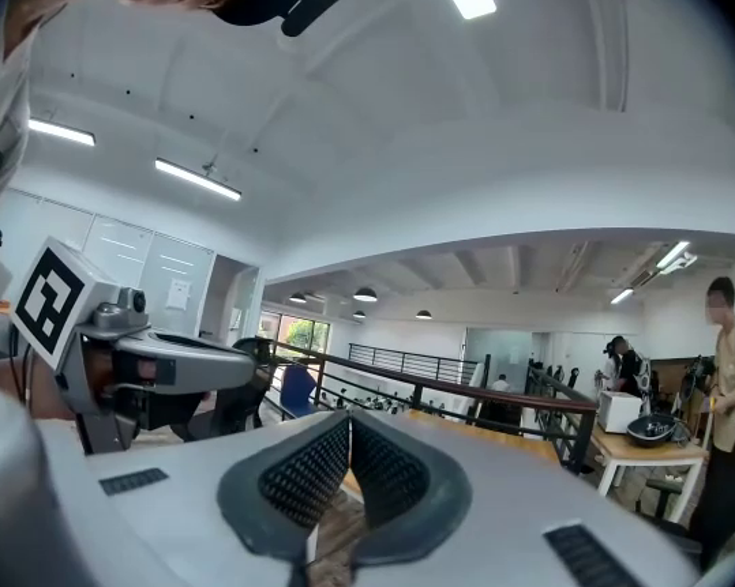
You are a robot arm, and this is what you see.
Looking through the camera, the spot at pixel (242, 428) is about 1.00 m away.
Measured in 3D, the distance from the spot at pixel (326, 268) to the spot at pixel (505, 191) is 2.22 m.
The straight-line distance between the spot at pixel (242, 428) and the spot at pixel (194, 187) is 3.80 m.
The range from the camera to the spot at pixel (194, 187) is 2.63 m.
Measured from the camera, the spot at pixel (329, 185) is 3.24 m away.
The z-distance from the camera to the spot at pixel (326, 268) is 2.78 m.
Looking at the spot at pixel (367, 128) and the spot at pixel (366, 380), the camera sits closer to the spot at pixel (367, 128).
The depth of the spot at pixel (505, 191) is 1.48 m.
